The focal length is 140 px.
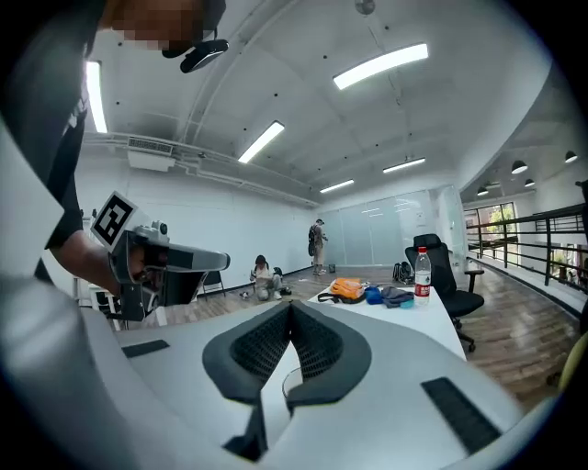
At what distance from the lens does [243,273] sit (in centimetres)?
364.4

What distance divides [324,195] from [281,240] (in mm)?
3008

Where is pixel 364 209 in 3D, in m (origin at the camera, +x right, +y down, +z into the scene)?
(2.762, -0.863, 4.891)

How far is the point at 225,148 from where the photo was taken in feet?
10.53

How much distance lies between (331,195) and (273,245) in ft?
11.12

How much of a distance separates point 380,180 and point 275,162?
3895 mm

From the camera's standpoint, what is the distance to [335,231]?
5624mm

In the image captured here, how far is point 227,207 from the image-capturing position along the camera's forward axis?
3633 mm

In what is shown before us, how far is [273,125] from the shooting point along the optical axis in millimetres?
1805

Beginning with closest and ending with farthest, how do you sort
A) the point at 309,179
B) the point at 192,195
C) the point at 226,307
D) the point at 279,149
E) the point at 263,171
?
the point at 226,307
the point at 192,195
the point at 279,149
the point at 263,171
the point at 309,179

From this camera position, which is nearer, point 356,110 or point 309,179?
point 356,110

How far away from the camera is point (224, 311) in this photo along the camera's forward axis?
2058 millimetres

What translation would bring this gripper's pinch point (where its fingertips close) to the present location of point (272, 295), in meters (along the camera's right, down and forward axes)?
(-0.391, 1.253, 2.621)

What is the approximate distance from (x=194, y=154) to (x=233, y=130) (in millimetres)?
1057

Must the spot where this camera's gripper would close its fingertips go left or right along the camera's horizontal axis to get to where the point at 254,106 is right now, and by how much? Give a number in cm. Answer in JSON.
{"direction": "left", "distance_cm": 73.6}

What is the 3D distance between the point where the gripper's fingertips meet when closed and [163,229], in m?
0.22

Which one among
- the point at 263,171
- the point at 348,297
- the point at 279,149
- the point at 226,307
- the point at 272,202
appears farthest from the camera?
the point at 272,202

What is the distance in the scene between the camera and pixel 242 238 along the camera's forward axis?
3.81 meters

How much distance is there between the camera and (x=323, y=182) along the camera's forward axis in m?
5.65

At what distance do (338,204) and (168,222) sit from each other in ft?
18.88

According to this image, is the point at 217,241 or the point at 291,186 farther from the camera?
the point at 291,186

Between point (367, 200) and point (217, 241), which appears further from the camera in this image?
point (367, 200)

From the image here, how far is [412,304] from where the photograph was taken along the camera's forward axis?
0.41 meters

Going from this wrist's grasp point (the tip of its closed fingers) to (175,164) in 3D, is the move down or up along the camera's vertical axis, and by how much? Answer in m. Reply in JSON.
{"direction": "up", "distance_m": 1.499}

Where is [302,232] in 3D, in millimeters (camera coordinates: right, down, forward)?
(453, 12, 5618)

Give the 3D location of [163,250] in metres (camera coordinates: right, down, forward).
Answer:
(-0.151, 0.021, 0.130)

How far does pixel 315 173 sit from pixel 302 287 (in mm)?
4271
